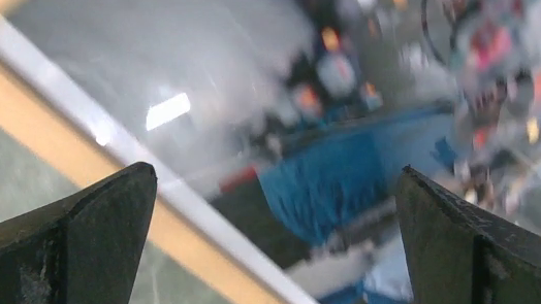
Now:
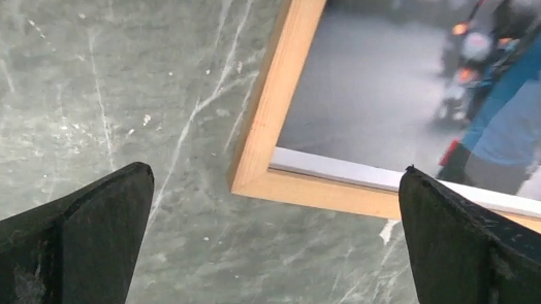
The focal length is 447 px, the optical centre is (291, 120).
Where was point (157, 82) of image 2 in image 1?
out of view
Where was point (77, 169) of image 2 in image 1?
out of view
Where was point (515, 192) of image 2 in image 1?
hidden
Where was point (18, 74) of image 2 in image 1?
out of view
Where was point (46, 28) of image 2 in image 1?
out of view
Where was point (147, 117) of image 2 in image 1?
out of view
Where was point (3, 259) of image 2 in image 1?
on the gripper
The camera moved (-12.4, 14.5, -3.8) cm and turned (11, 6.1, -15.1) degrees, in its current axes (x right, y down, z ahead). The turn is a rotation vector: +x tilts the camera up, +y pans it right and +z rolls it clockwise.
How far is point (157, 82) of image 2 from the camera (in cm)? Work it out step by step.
Same point in image 1: out of view, so can't triangulate
Depth by eye ≈ 27.8 cm
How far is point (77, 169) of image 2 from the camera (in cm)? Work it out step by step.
Same point in image 1: out of view, so can't triangulate
Depth by eye ≈ 28.4 cm
